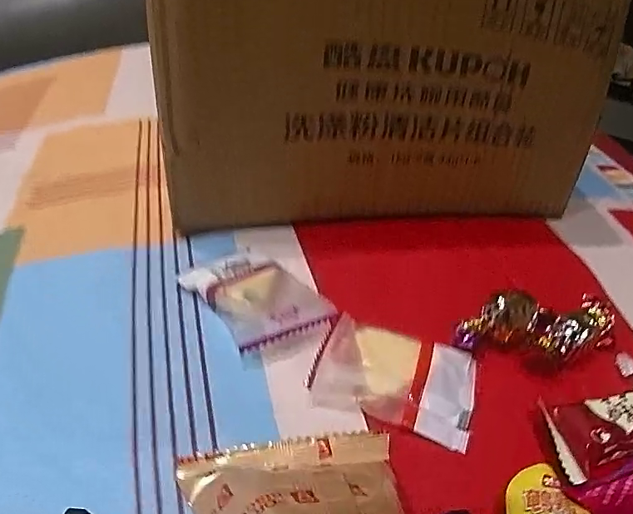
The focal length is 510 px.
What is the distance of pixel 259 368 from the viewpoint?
7.28 inches

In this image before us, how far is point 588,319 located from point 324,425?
0.13 metres

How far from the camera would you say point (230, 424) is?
0.16 m

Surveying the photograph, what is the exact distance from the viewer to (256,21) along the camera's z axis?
188 mm

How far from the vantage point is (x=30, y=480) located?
13.7 cm

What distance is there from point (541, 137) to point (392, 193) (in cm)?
9.0

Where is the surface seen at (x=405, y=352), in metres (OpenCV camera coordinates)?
(0.033, 0.034, 0.186)

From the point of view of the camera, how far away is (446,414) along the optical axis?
17.1 centimetres

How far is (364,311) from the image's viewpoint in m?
0.21

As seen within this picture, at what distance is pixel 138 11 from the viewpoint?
1.980ft

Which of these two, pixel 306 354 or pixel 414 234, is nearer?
pixel 306 354

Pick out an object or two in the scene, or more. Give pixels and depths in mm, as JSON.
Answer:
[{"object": "brown cardboard box", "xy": [380, 91], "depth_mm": 221}]

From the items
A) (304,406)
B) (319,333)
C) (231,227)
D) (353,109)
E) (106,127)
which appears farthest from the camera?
(106,127)

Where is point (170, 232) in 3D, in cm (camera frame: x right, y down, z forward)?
(-7.3, -1.4, 25.2)

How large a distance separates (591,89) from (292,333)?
20.8 centimetres

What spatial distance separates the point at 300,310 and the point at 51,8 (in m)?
0.63

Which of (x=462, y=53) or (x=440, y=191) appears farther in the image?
(x=440, y=191)

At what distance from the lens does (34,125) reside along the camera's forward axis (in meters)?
0.38
